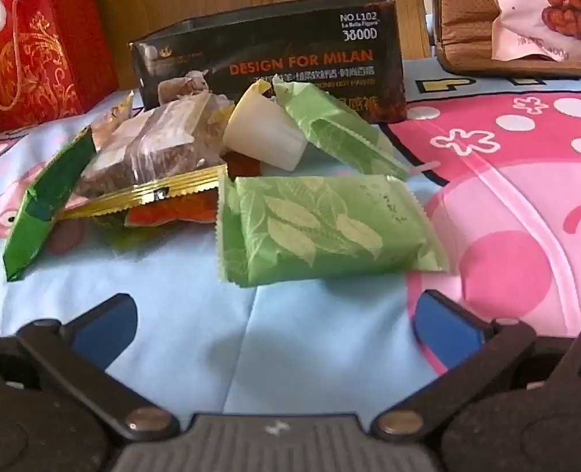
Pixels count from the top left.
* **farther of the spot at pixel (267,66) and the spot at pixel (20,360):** the spot at pixel (267,66)
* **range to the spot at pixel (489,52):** 38.9 centimetres
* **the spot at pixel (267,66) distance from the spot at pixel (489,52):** 26.9 centimetres
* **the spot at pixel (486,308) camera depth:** 14.4 centimetres
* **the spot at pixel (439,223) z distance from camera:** 18.6 centimetres
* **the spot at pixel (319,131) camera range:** 19.4 centimetres
